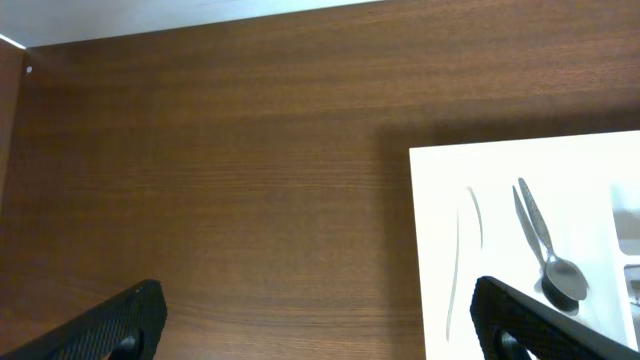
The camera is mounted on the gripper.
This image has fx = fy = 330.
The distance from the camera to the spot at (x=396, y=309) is 368 millimeters.
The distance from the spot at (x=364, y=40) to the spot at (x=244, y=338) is 409 millimeters.
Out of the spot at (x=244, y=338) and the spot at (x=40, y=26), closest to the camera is the spot at (x=244, y=338).
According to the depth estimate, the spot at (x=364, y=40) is 427 millimeters from the camera.
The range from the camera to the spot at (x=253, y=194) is 423 millimeters.
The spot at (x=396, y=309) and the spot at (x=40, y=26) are 650 millimeters apart.
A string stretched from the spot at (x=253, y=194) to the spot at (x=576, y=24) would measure 441 millimeters.
